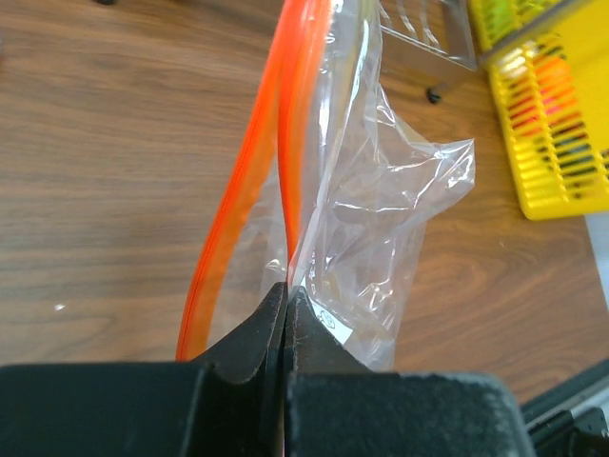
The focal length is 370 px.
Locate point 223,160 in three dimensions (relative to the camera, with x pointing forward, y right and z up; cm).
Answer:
(32.0, -7.6, 6.1)

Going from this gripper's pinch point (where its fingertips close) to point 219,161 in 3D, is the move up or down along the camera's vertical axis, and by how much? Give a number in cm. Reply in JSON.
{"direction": "up", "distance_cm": 8.5}

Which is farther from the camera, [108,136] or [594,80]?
[594,80]

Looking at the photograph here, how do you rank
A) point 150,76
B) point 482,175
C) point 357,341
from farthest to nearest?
1. point 482,175
2. point 357,341
3. point 150,76

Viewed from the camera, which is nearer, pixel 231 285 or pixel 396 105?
pixel 231 285

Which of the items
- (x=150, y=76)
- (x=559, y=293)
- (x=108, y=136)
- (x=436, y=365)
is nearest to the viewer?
(x=108, y=136)

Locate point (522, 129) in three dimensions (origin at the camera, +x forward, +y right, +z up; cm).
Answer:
(53.2, 30.8, 14.7)

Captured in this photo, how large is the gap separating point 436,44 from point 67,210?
50.8 centimetres

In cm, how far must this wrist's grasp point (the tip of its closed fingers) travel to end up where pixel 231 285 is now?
16.5

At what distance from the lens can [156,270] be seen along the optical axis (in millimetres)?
275

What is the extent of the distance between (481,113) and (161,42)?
450mm

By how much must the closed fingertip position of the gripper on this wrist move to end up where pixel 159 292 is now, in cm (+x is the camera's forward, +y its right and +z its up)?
(12.5, -10.4, -2.1)

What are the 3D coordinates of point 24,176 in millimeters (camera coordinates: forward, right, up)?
(244, -190, 37)

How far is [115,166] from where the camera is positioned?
274 millimetres

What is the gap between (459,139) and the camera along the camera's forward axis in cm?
50.8

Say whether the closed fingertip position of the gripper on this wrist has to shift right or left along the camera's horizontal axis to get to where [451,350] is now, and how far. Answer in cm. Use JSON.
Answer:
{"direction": "right", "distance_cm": 16.9}

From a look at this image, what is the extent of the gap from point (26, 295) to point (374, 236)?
296 mm

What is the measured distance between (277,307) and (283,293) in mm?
15

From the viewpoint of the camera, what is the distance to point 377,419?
0.101ft

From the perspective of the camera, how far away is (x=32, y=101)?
0.836 ft

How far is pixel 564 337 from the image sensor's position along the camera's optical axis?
0.55 m

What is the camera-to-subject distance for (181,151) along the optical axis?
0.994 ft

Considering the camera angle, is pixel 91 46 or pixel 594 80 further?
pixel 594 80

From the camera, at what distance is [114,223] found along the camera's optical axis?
267mm

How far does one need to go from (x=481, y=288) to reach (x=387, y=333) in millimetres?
171

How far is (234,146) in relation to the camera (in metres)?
0.33

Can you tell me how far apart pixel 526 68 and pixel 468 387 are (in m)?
0.62
